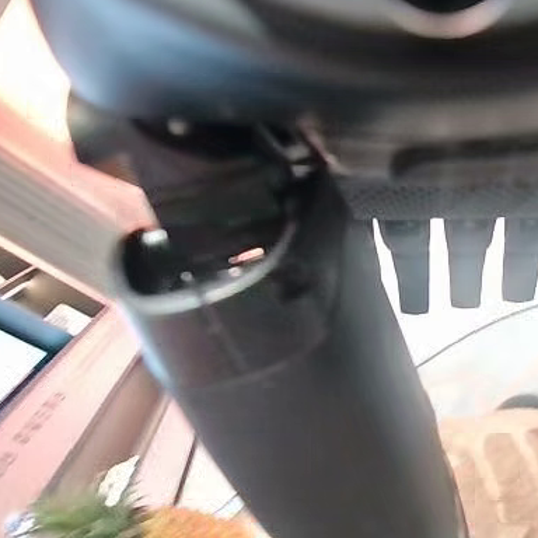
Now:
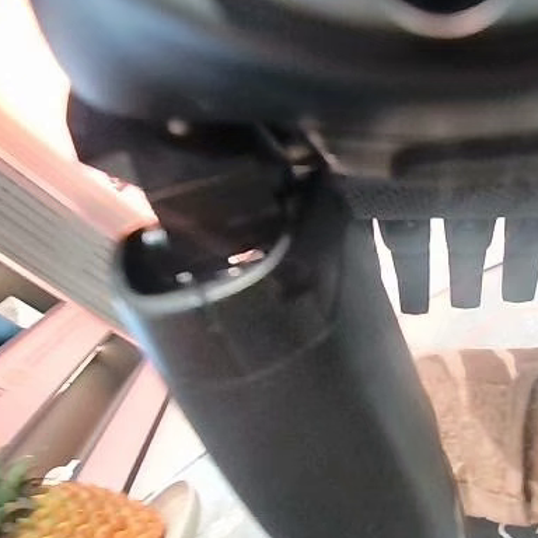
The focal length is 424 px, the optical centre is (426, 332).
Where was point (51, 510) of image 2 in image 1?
[157, 534]
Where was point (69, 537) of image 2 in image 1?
out of view
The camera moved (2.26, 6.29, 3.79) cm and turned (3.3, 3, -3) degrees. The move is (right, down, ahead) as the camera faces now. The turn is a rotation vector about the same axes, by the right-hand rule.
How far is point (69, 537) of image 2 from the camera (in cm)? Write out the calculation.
Same point in image 1: out of view, so can't triangulate
Depth: about 39.7 cm
